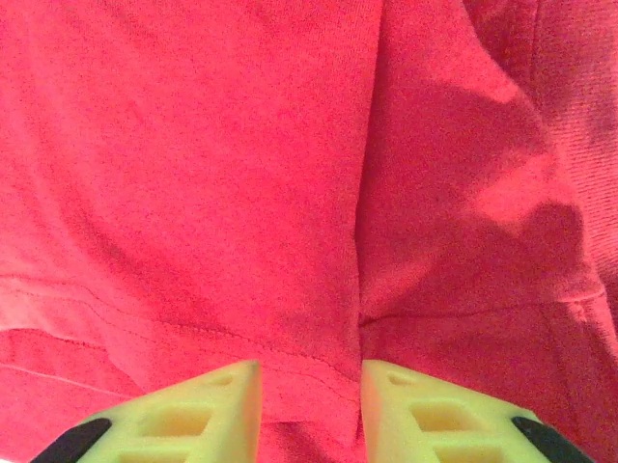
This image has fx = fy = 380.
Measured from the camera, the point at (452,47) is 3.7 in away.
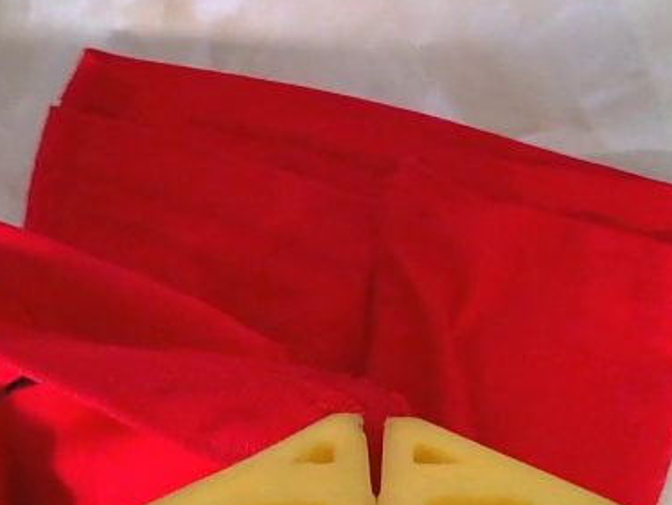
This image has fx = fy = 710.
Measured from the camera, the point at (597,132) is 7.7 in away.
